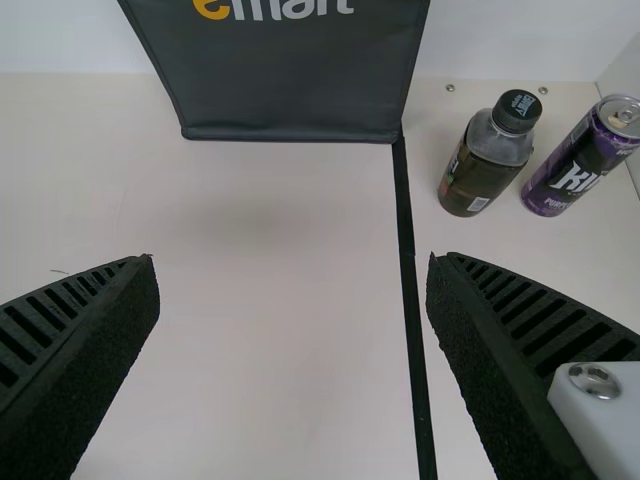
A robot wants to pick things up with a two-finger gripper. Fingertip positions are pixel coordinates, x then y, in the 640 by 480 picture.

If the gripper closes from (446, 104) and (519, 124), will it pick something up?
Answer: No

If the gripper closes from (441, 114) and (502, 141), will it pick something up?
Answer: No

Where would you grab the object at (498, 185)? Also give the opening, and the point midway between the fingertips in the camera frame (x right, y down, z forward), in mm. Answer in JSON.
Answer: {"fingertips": [[470, 112], [548, 137]], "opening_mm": 78, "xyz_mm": [185, -113, 384]}

